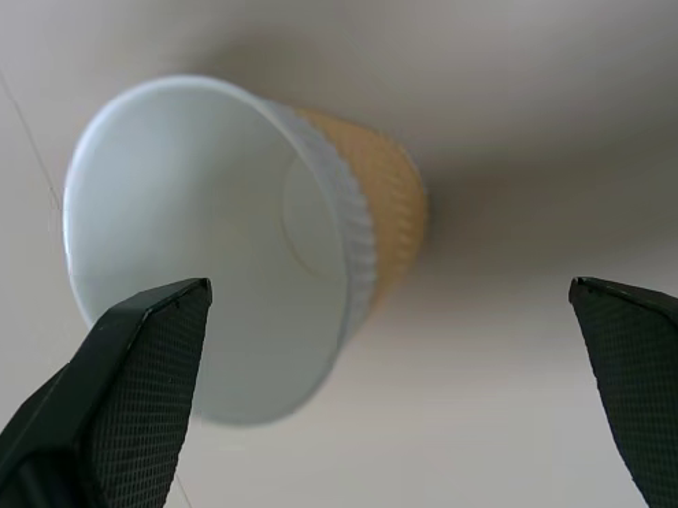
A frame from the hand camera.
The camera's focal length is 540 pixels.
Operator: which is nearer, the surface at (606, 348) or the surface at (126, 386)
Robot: the surface at (126, 386)
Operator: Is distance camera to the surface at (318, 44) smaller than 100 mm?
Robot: nope
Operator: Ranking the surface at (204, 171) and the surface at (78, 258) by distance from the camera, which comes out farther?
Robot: the surface at (204, 171)
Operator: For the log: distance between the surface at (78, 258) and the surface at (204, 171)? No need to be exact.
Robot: 41 mm
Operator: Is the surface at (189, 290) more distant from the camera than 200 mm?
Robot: nope
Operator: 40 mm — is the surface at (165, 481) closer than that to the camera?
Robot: nope
